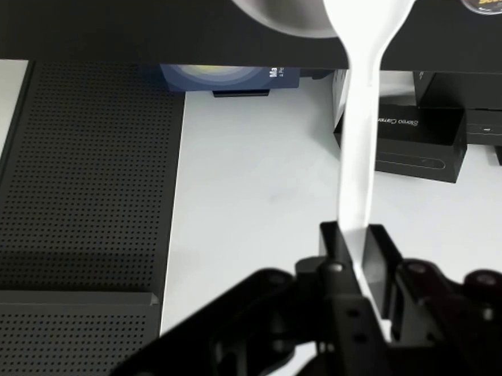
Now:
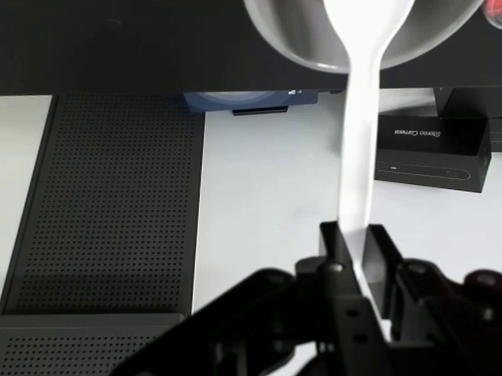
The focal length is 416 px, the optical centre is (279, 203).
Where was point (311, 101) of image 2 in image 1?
[292, 85]
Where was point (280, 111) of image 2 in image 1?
[261, 94]
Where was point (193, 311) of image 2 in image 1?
[166, 291]
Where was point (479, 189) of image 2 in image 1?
[453, 180]
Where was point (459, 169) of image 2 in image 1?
[434, 158]
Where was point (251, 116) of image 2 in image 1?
[232, 99]
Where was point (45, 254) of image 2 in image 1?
[14, 230]
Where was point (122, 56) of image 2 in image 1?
[94, 20]
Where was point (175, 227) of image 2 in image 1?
[150, 207]
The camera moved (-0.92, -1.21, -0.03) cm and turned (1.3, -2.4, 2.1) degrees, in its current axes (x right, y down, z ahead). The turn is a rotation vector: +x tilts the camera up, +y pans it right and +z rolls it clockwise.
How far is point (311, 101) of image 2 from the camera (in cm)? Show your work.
Same point in image 1: (292, 85)
Lens distortion: small
Corrected for the turn = (292, 85) rotated by (-1.3, 2.4, -2.1) degrees = (305, 94)
Disparity in y = 94 - 101 = -7 px, too small to triangulate
Depth ~ 76.7 cm
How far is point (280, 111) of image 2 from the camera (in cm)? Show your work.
Same point in image 1: (261, 94)
Lens distortion: small
Corrected for the turn = (261, 94) rotated by (-1.3, 2.4, -2.1) degrees = (275, 105)
Disparity in y = 105 - 111 = -6 px, too small to triangulate
Depth ~ 85.3 cm
